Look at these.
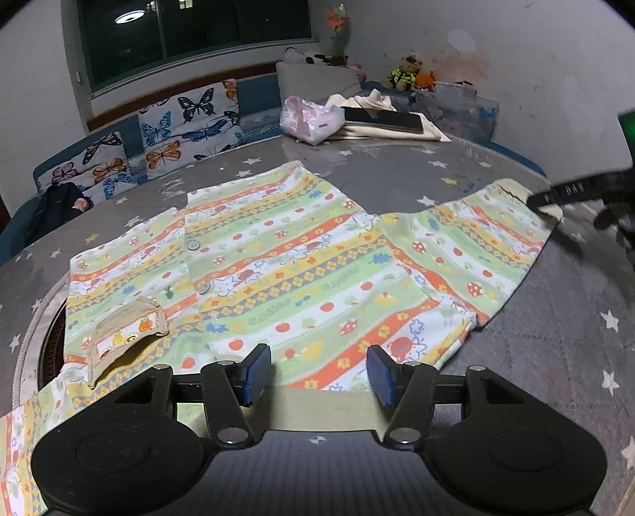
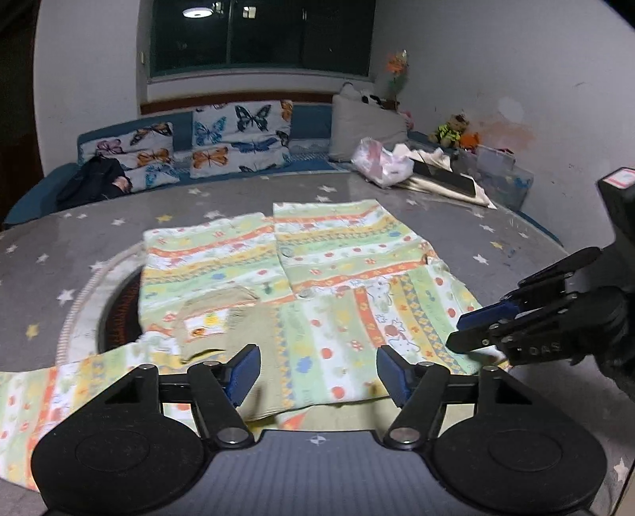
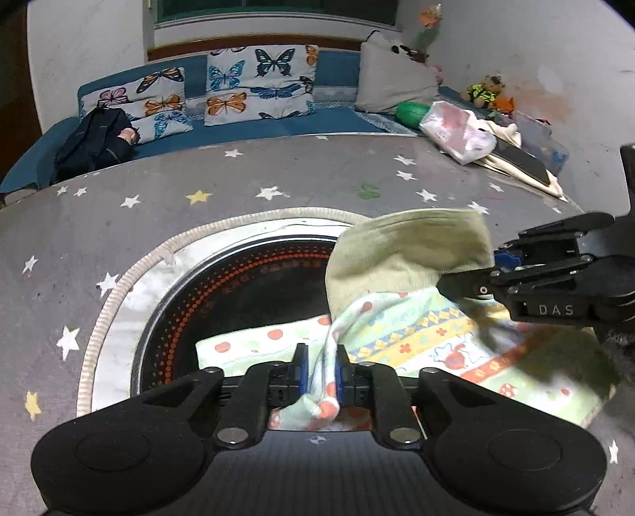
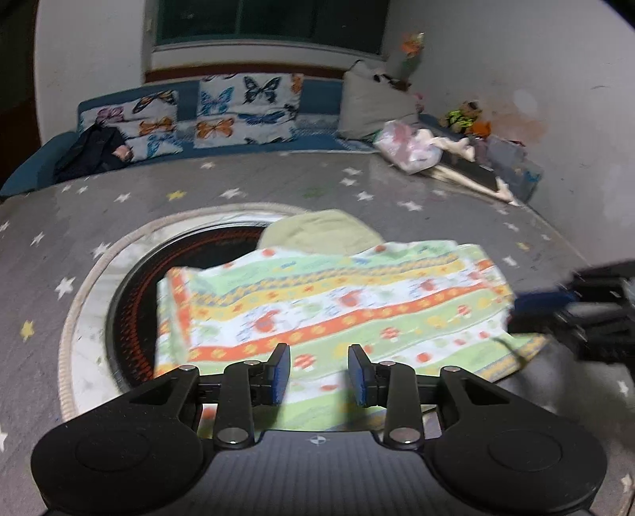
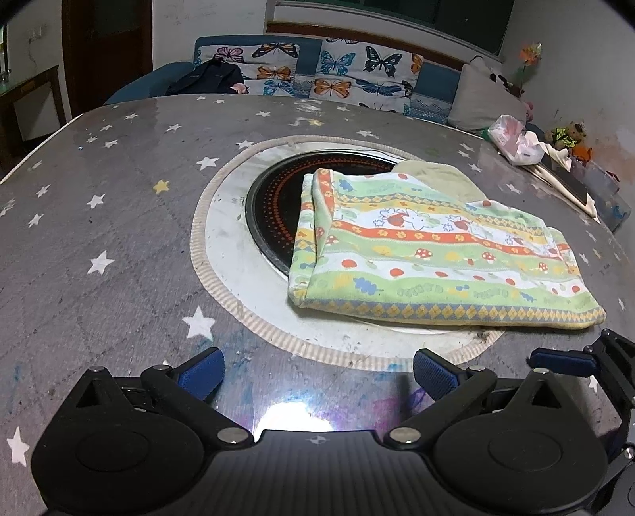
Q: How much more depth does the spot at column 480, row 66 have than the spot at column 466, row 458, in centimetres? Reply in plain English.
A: That's about 135.0 centimetres.
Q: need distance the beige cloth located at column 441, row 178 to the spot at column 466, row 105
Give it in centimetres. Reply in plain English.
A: Around 166.6 centimetres, point to point.
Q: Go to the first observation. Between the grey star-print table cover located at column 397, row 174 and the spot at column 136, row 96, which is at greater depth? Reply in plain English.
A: The spot at column 136, row 96 is more distant.
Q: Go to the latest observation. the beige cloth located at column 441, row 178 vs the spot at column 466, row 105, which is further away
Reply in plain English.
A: I'd go with the spot at column 466, row 105.
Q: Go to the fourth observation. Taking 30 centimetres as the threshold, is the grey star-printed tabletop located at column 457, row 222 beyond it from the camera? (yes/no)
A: yes
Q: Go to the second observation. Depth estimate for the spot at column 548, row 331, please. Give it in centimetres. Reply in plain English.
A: Depth: 13.1 centimetres.
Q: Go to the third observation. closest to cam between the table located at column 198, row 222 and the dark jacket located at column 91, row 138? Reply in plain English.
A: The table, by the look of it.
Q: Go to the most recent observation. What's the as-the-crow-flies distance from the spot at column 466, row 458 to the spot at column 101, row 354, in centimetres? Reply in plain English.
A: My estimate is 19.3 centimetres.
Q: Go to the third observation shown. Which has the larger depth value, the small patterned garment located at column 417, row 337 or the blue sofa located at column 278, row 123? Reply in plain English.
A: The blue sofa sits farther back.
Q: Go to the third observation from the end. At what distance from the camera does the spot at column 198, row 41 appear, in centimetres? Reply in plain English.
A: Close to 126.1 centimetres.
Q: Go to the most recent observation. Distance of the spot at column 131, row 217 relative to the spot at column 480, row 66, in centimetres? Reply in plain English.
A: That's roughly 223.1 centimetres.
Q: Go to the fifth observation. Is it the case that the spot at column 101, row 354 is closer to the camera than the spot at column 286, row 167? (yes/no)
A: yes
